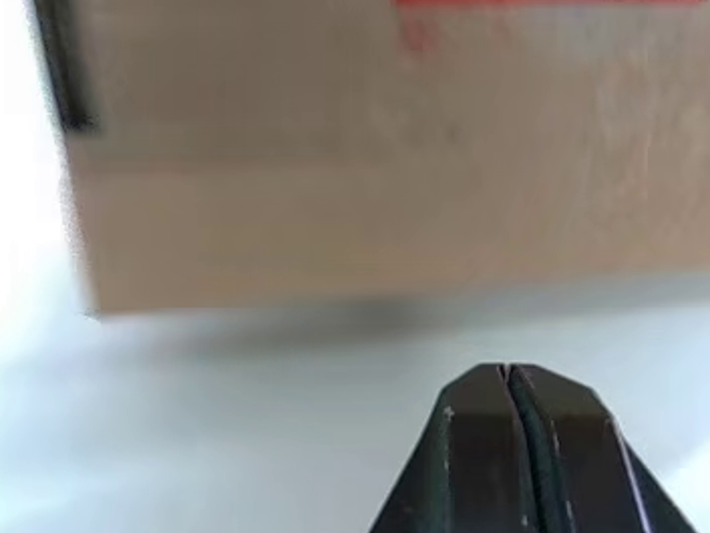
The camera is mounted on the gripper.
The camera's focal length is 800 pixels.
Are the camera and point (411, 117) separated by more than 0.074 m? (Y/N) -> Y
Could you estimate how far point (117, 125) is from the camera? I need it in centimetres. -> 9.9 cm
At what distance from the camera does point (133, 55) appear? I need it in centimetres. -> 9.6 cm
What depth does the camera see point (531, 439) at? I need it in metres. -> 0.073 m
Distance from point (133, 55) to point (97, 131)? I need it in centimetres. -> 1.0 cm
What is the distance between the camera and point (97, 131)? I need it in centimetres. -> 9.9 cm
